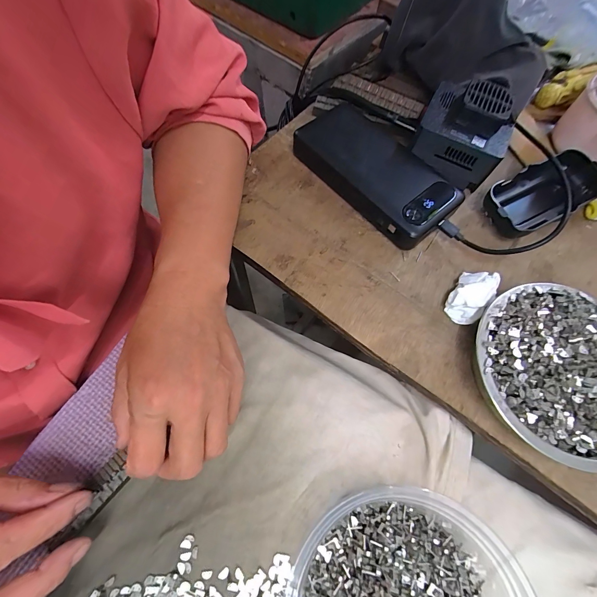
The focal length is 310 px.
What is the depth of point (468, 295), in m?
0.231
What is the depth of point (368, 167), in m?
0.267
